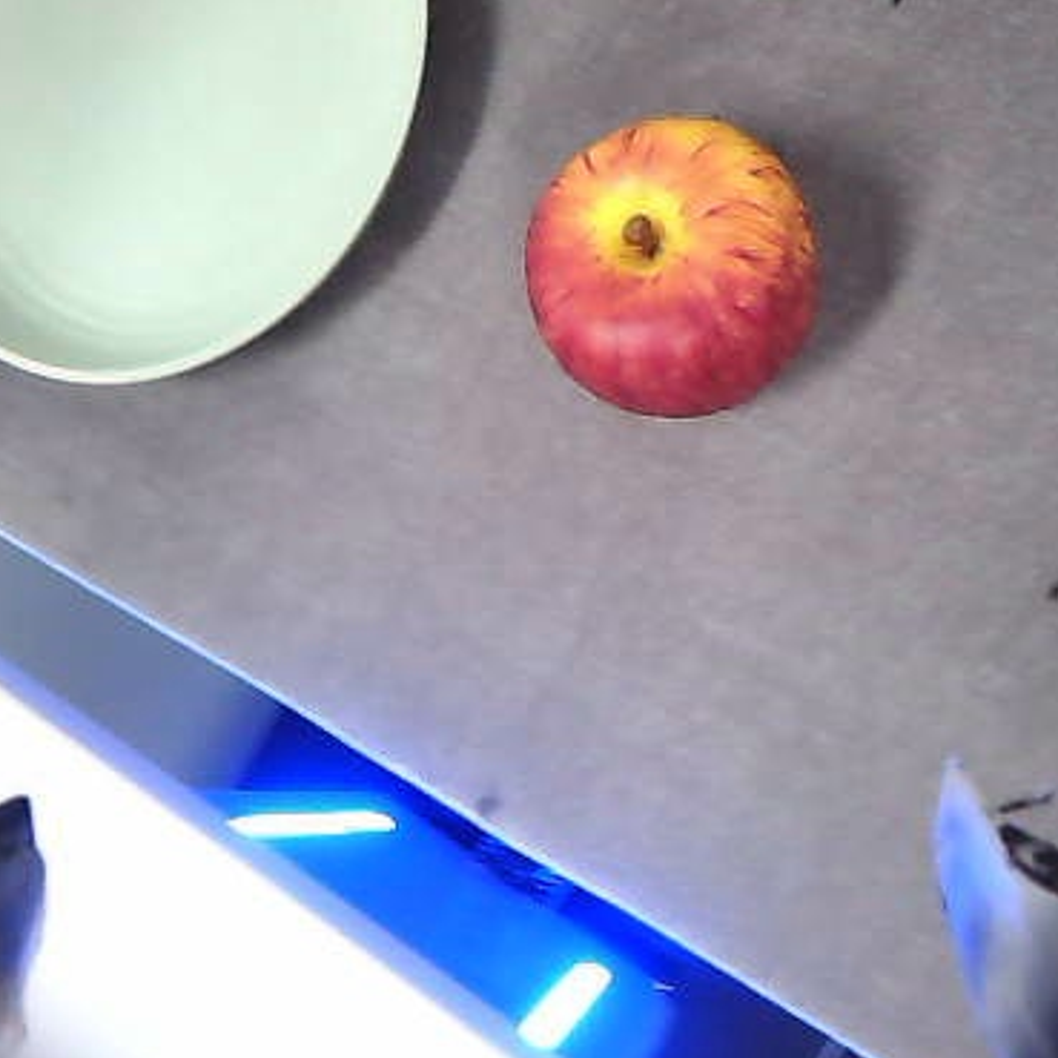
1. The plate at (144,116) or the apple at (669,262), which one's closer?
The apple
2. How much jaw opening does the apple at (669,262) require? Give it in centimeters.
Around 7.1 cm
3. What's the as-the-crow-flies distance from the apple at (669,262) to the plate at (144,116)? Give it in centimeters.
Around 20.8 cm
